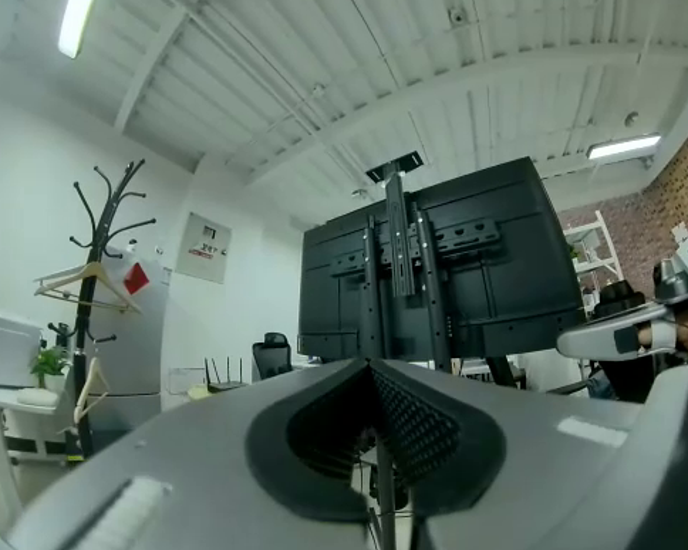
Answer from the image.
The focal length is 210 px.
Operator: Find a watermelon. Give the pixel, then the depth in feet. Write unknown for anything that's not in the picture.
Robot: unknown
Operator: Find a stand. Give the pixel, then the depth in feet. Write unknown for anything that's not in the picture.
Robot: column 400, row 262, 2.4 feet
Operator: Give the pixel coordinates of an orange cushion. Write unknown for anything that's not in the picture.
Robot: unknown
